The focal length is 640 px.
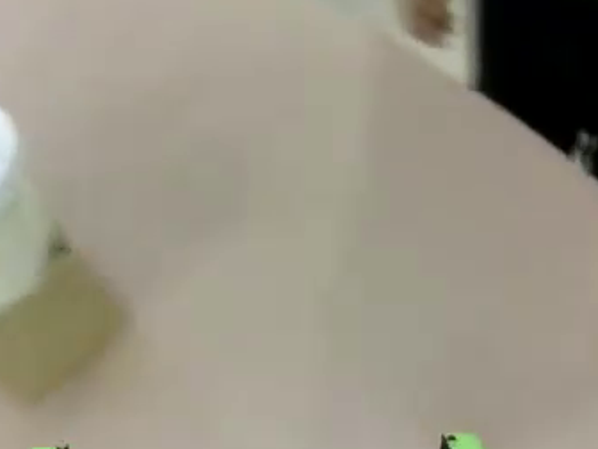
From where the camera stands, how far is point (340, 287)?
40.6cm

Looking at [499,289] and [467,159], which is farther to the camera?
[467,159]

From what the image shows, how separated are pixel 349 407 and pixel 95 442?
152 millimetres

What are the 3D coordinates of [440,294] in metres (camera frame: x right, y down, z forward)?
(0.088, 0.042, 0.397)

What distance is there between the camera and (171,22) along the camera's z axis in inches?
22.92

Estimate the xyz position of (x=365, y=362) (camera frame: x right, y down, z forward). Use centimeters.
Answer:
(4.0, 8.0, 37.5)

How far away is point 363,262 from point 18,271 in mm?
212

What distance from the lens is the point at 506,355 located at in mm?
371

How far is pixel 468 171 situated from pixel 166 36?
0.977 ft

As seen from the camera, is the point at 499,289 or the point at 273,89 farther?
the point at 273,89

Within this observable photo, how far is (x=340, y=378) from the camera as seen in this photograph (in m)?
0.371

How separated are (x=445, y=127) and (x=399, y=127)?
3.5 centimetres

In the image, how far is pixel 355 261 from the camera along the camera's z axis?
41.6 centimetres

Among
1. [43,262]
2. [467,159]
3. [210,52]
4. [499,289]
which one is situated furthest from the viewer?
[210,52]

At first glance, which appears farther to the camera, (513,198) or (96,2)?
(96,2)

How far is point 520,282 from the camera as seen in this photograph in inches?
15.66

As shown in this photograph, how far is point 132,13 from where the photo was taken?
598 millimetres

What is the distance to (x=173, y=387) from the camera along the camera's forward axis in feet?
1.231

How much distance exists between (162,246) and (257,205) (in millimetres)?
71

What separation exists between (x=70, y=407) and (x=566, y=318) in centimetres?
31.4

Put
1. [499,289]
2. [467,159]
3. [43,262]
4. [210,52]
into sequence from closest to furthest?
[43,262] < [499,289] < [467,159] < [210,52]

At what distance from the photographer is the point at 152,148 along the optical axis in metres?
0.488

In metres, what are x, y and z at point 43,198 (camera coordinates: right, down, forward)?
(-0.194, -0.022, 0.470)
